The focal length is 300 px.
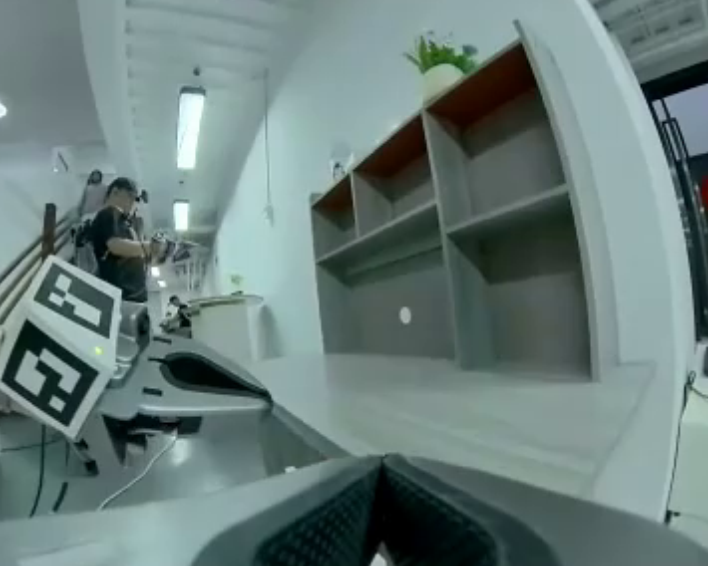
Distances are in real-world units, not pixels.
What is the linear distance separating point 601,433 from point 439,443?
15.7cm

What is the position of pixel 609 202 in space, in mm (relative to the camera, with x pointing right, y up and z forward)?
(425, 144, 399)

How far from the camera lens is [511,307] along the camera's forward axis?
0.569 m

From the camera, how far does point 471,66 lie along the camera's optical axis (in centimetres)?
57.9

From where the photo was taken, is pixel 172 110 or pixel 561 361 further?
pixel 172 110

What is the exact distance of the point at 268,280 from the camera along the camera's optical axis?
86.52 inches

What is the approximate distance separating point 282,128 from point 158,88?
55.83 inches

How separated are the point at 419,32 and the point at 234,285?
2.402m

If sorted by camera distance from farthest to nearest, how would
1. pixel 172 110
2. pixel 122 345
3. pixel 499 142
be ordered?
pixel 172 110 → pixel 499 142 → pixel 122 345

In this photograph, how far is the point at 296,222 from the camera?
1.647m

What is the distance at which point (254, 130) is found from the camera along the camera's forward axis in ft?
7.826

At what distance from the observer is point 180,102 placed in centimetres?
192.6

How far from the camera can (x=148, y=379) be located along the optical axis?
197mm

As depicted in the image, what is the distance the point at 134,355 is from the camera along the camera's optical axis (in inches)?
7.84

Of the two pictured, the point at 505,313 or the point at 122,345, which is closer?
the point at 122,345

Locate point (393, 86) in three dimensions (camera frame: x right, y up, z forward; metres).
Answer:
(0.118, 0.636, 0.878)

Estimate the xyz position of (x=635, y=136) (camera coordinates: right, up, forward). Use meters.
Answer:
(0.453, 0.253, 0.350)

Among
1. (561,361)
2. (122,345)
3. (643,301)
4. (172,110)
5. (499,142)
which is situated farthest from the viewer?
(172,110)

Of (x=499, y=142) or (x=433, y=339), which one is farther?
(x=433, y=339)

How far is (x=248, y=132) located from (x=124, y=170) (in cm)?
157.1

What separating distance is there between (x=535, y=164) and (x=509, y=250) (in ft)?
0.590

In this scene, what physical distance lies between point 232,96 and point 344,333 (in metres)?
2.516

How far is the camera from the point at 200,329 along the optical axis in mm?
1695
